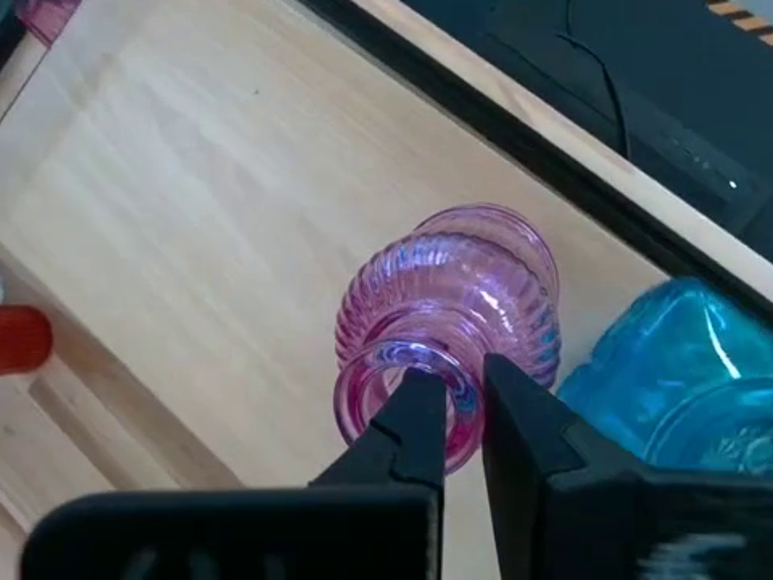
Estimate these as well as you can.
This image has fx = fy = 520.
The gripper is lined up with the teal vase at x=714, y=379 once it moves 58 mm to the right and 4 mm down.
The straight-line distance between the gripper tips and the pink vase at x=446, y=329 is 11 mm.
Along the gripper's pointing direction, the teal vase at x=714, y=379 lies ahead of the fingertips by 7 mm.
